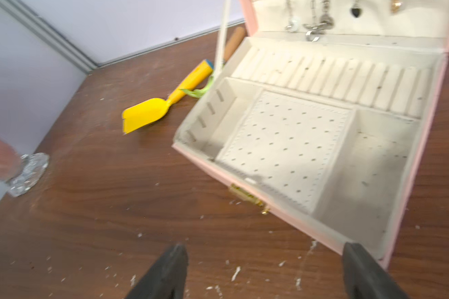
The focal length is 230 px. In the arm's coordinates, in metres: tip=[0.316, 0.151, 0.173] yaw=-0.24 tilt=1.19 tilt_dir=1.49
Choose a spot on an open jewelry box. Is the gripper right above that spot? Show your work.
Open jewelry box: at (376, 168)
Going straight down, the gripper lands at: (319, 292)
Error right in the picture ~ 0.076 m
Error up in the picture ~ 0.090 m
Picture right, in the arm's axes = (cos(yaw), sin(yaw)) = (cos(-0.24), sin(-0.24)) = (0.971, -0.238)
Picture up, in the arm's axes = (-sin(yaw), cos(yaw)) = (0.238, 0.971)
Move = error right * picture right + error up * picture up = 0.076 * (0.971, -0.238) + 0.090 * (0.238, 0.971) = (0.095, 0.069) m
New position = tip + move = (0.316, 0.151) + (0.095, 0.069) = (0.411, 0.220) m
Distance to move = sqrt(0.095**2 + 0.069**2) = 0.117 m
Lined up (within 0.02 m)? 0.117 >= 0.02, so no
